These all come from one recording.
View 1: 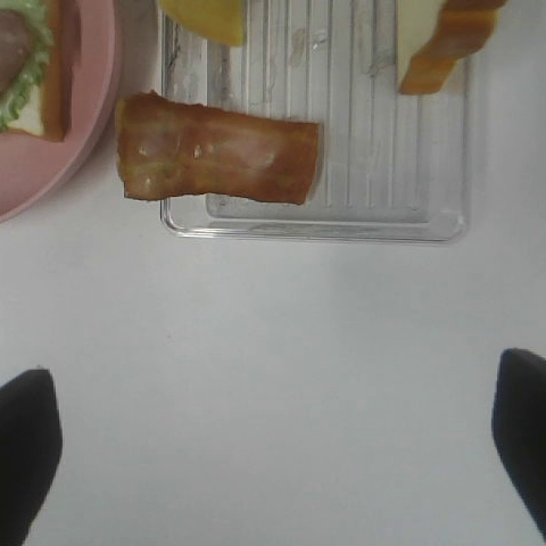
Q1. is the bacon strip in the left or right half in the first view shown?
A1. left

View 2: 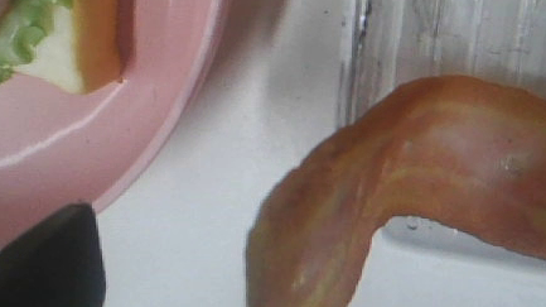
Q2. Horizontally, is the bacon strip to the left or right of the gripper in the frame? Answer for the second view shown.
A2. right

